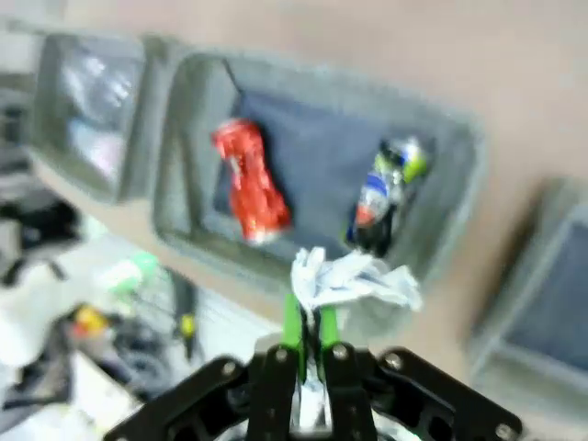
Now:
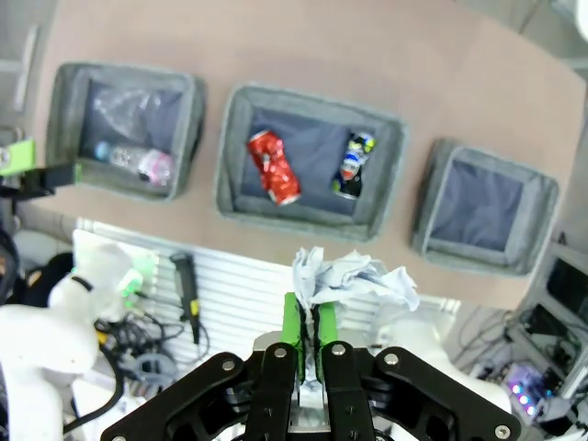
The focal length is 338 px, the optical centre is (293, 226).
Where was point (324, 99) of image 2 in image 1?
[320, 67]
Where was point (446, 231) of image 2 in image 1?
[529, 338]
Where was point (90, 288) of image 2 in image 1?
[63, 277]
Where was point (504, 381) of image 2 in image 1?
out of view
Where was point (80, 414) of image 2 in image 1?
[76, 385]
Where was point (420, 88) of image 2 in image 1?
[529, 76]
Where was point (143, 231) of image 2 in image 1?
[115, 229]
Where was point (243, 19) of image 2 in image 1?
out of view
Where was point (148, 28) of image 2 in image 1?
out of view
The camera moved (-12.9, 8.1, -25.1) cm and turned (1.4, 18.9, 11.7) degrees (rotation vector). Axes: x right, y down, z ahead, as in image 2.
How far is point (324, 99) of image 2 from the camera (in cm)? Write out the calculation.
In image 1: (320, 67)
Lens distortion: too large to triangulate
Depth ≈ 48.1 cm
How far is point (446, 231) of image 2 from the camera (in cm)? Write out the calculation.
In image 1: (529, 338)
Lens distortion: too large to triangulate
Depth ≈ 62.5 cm
